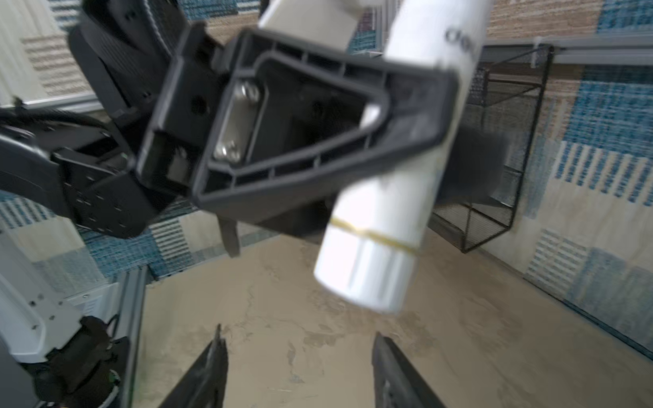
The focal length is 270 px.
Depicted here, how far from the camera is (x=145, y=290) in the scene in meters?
0.599

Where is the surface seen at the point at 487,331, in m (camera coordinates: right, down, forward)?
(0.263, 0.197, 0.474)

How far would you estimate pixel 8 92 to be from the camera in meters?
0.431

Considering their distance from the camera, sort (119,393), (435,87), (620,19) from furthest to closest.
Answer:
(119,393)
(620,19)
(435,87)

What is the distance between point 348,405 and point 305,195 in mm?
412

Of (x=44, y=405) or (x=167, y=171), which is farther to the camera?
(x=44, y=405)

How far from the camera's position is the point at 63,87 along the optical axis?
0.462 m

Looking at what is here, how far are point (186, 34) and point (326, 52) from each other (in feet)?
0.200

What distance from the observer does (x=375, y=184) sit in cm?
6.9

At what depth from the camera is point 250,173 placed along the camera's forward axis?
0.084 m

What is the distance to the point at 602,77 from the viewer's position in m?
0.408

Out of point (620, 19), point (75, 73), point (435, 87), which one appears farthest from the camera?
point (75, 73)

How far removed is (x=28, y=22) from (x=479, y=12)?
2.272ft

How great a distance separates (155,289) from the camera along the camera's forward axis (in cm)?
59.9

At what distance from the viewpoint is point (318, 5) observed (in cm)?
12.8

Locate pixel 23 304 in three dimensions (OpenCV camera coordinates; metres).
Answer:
(-0.373, 0.116, 0.297)

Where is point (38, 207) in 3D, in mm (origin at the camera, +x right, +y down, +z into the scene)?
(-621, 7, 521)

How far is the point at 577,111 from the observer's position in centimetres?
44.3

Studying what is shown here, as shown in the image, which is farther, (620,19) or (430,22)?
(620,19)

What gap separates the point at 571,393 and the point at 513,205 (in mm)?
281

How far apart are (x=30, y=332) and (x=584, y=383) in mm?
731

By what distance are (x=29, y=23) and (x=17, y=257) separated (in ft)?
1.294

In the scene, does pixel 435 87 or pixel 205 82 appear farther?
pixel 205 82
